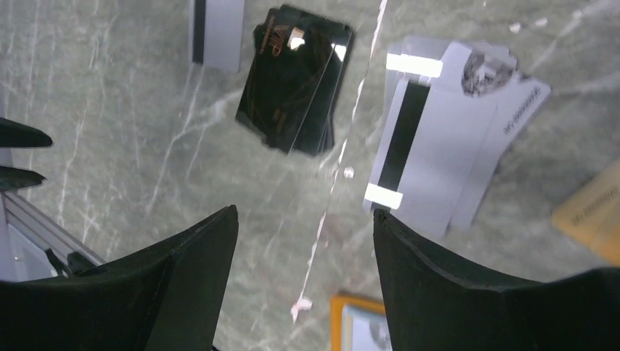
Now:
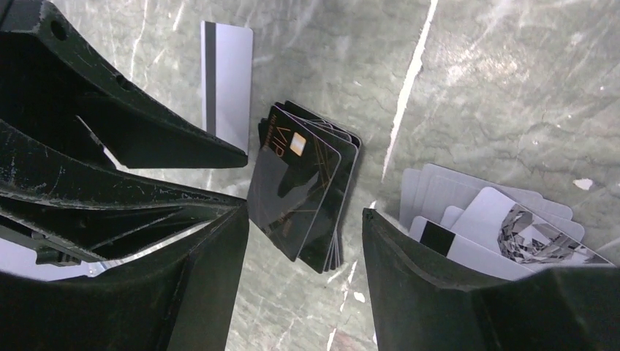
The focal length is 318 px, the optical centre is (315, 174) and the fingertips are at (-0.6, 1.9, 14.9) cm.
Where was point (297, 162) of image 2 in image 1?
[293, 57]
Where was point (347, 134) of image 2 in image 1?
[340, 24]
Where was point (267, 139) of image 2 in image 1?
[263, 42]
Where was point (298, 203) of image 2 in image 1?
[293, 95]
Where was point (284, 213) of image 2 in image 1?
[278, 109]
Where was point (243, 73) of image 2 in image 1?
out of view
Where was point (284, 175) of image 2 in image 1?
[279, 74]
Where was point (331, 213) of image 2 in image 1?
[325, 97]
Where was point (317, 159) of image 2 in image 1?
[313, 50]
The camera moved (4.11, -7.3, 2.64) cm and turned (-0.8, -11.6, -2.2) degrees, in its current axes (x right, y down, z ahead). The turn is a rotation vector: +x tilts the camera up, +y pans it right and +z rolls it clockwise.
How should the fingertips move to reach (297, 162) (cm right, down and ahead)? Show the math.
In image 1: (293, 57)
Lens distortion: small
With the camera's turn undone = (293, 57) rotated by (0.8, 11.6, 2.2) degrees = (362, 51)
Parallax in y = 51 − 162 = -111 px
Pixels from centre = 51 − 174 = -123 px
Depth = (focal length × move down − pixels from centre × move ahead) ÷ parallax = (318 × (-7.3) − (-123) × 2.64) ÷ (-111) = (-2321.4 − (-324.72)) ÷ (-111) = -1996.68 ÷ (-111) = 18.0 cm
Right of the camera = (x − centre x) × depth ÷ focal length = (297 − 315) × 18.0 ÷ 318 = -1.0 cm
Down from the camera = (y − centre y) × depth ÷ focal length = (162 − 174) × 18.0 ÷ 318 = -0.7 cm
From the fingertips = (right, down, depth) − fingertips = (-1.0, -0.7, 18.0) − (-0.6, 1.9, 14.9) = (-0.4, -2.6, 3.1) cm
Between the fingers? no
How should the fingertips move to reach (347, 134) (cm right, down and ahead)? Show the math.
In image 1: (340, 24)
Lens distortion: small
With the camera's turn undone = (340, 24) rotated by (0.8, 11.6, 2.2) degrees = (413, 15)
Parallax in y = 15 − 134 = -119 px
Pixels from centre = 15 − 174 = -159 px
Depth = (focal length × move down − pixels from centre × move ahead) ÷ parallax = (318 × (-7.3) − (-159) × 2.64) ÷ (-119) = (-2321.4 − (-419.76)) ÷ (-119) = -1901.64 ÷ (-119) = 16.0 cm
Right of the camera = (x − centre x) × depth ÷ focal length = (347 − 315) × 16.0 ÷ 318 = 1.6 cm
Down from the camera = (y − centre y) × depth ÷ focal length = (134 − 174) × 16.0 ÷ 318 = -2.0 cm
From the fingertips = (right, down, depth) − fingertips = (1.6, -2.0, 16.0) − (-0.6, 1.9, 14.9) = (2.2, -3.9, 1.1) cm
Between the fingers? no
